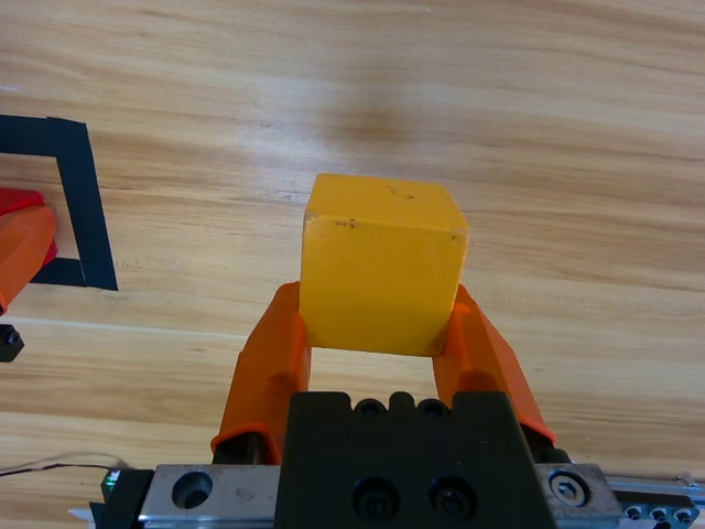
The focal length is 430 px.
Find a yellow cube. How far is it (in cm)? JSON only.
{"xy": [386, 241], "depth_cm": 11.2}
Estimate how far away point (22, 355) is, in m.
0.298
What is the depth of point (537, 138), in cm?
22.3
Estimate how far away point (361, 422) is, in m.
0.076
